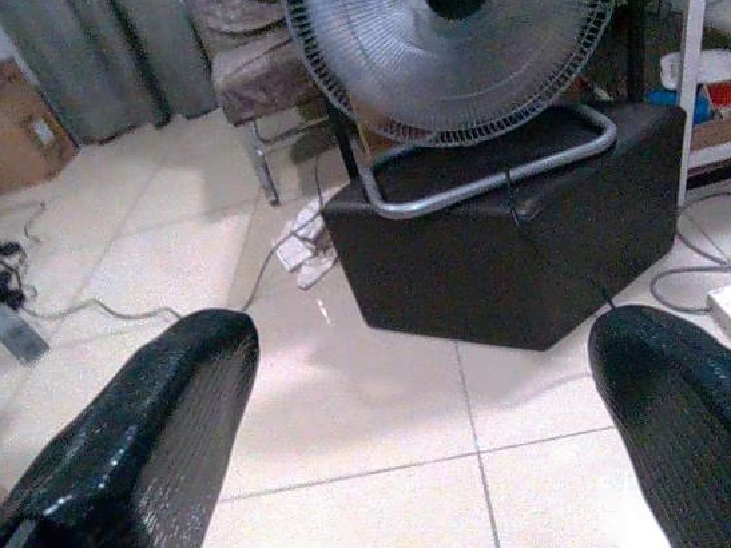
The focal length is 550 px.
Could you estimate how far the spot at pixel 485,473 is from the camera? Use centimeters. The camera is 83.8 centimeters from the spot at pixel 485,473.
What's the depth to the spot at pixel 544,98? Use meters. Close to 0.816 meters.
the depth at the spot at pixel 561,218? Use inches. Roughly 33.0 inches from the viewpoint.
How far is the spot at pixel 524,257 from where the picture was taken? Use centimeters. About 84.5 centimeters.
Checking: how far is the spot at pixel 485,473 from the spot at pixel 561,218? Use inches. Roughly 16.2 inches.
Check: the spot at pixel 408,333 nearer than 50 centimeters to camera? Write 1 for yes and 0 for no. 0
